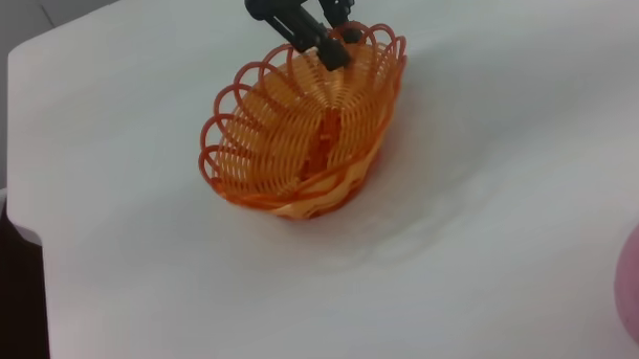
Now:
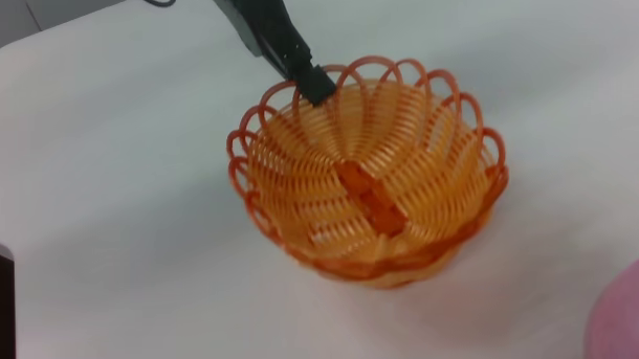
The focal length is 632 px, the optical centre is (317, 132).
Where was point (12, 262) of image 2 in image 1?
[40, 247]
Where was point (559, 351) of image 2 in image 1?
[587, 301]
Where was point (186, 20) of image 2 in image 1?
[198, 7]
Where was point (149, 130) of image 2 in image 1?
[166, 114]
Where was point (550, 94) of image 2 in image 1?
[566, 55]
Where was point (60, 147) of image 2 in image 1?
[80, 135]
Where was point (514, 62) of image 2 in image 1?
[529, 26]
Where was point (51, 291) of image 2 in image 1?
[80, 272]
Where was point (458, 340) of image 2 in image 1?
[484, 296]
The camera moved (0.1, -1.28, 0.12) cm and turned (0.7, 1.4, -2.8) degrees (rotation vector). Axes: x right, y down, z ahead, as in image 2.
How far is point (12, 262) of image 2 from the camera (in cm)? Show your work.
Same point in image 1: (40, 247)
Lens distortion: small
With the camera's turn undone = (40, 247) rotated by (-0.7, -1.4, 2.8) degrees = (15, 242)
Disparity in y = 242 - 262 = -20 px
Pixels from centre = 242 - 132 = 110 px
Depth = (focal length × move down - pixels from centre × move ahead) / disparity = (632 × (-1.28) - 110 × 0.12) / (-20) = (-808.96 - 13.2) / (-20) = -822.16 / (-20) = 41.1 cm
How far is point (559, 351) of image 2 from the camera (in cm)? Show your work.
Same point in image 1: (587, 301)
Lens distortion: small
With the camera's turn undone = (587, 301) rotated by (-0.7, -1.4, 2.8) degrees = (561, 320)
Disparity in y = 320 - 351 = -31 px
Pixels from centre = 320 - 132 = 188 px
Depth = (focal length × move down - pixels from centre × move ahead) / disparity = (632 × (-1.28) - 188 × 0.12) / (-31) = (-808.96 - 22.56) / (-31) = -831.52 / (-31) = 26.8 cm
